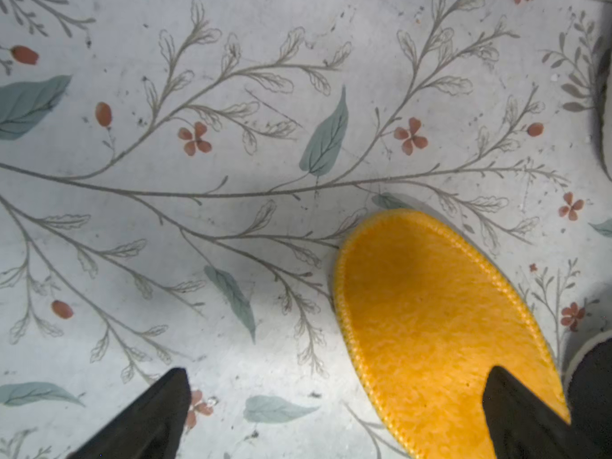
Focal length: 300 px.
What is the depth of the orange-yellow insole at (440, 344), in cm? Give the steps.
Actual size ≈ 7.8 cm
Edges: (368, 395), (515, 292)
Size in the image = sqrt((515 - 368)^2 + (395 - 292)^2) = 179 px
Depth = focal length * actual size / size in the image = 300 * 7.8 / 179 = 13.1 cm
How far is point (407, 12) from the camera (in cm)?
12.3
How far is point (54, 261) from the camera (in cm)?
11.4
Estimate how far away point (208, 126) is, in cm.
11.7
